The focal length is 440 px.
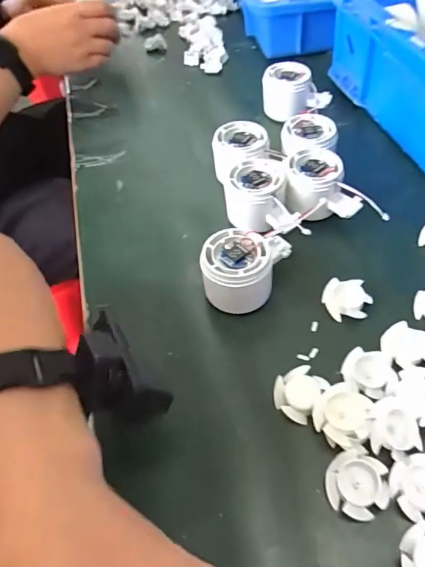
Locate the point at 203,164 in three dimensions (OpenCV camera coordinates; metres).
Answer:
(-0.007, -0.140, 0.523)

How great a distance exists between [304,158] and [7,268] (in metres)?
0.28

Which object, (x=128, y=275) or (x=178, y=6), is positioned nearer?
(x=128, y=275)

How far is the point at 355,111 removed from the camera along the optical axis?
537 mm

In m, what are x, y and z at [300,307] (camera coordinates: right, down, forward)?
(0.081, 0.021, 0.383)

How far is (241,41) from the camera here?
0.69 meters

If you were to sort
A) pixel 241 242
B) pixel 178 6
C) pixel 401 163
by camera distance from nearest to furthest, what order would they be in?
pixel 241 242
pixel 401 163
pixel 178 6

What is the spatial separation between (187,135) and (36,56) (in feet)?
0.68

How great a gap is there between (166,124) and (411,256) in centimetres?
35.5

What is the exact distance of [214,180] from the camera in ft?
1.63

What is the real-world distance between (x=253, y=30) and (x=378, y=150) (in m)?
0.30

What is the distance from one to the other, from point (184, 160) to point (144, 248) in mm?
152

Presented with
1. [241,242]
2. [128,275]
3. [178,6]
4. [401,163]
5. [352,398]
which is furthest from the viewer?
[178,6]

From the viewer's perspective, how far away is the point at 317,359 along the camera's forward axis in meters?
0.34

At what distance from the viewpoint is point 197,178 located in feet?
1.66

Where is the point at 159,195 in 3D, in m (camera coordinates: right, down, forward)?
(-0.055, -0.097, 0.495)

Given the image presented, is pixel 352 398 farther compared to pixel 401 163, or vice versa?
pixel 401 163

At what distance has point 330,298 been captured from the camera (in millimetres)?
374

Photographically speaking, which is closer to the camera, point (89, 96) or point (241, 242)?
point (241, 242)

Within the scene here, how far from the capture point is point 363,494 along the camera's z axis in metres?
0.28

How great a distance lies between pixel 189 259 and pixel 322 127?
0.20 meters

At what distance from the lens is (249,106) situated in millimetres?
563

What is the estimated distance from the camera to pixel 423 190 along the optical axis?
0.45 meters
